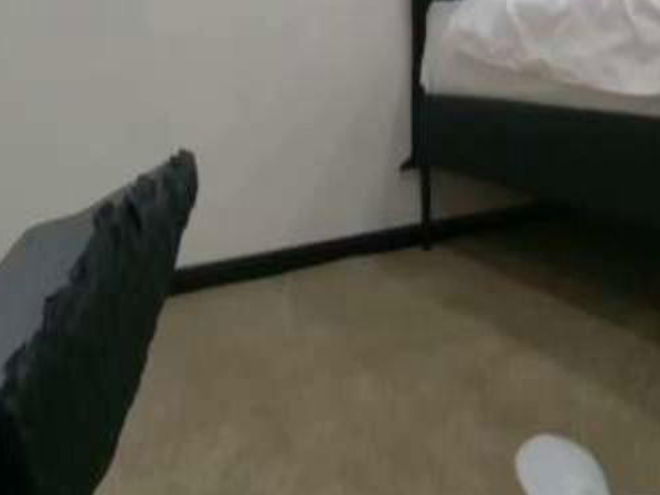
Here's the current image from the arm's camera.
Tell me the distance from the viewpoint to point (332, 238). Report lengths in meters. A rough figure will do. 1.75
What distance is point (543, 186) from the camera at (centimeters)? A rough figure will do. 135
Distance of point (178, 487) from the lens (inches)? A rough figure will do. 36
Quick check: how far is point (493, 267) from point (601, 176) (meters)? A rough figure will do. 0.49
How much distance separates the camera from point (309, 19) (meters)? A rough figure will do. 1.63
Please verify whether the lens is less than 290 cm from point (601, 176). yes
